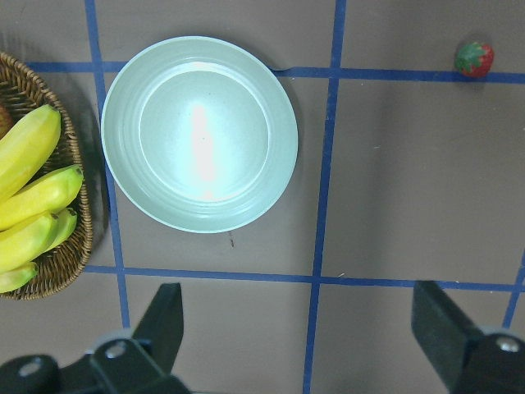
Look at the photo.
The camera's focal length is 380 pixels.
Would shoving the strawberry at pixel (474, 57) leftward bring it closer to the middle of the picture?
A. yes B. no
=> A
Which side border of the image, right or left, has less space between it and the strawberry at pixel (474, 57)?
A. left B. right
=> B
